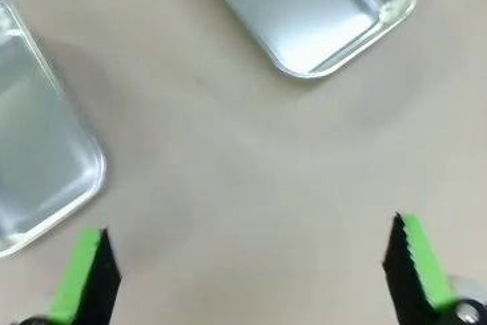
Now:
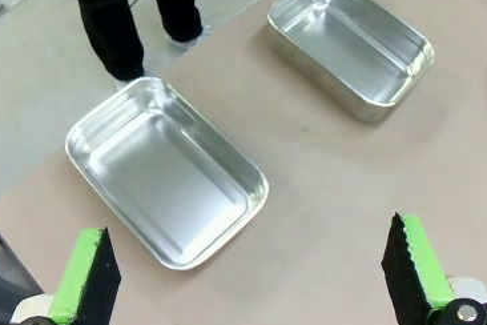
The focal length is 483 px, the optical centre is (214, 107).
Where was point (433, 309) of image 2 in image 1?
on the gripper
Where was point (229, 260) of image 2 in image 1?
[70, 237]
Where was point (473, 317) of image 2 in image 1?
on the gripper
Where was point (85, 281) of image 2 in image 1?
on the gripper
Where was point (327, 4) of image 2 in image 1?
out of view
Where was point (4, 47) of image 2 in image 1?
out of view
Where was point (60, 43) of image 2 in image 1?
out of view
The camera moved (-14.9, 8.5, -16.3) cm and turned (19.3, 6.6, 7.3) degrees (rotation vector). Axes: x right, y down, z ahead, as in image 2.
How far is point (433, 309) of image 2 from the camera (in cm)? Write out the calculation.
In image 1: it moves with the camera, so can't triangulate
Depth by eye ≈ 9.5 cm
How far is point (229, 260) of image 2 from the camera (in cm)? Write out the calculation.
In image 1: (70, 237)
Lens distortion: too large to triangulate
Depth by eye ≈ 46.2 cm
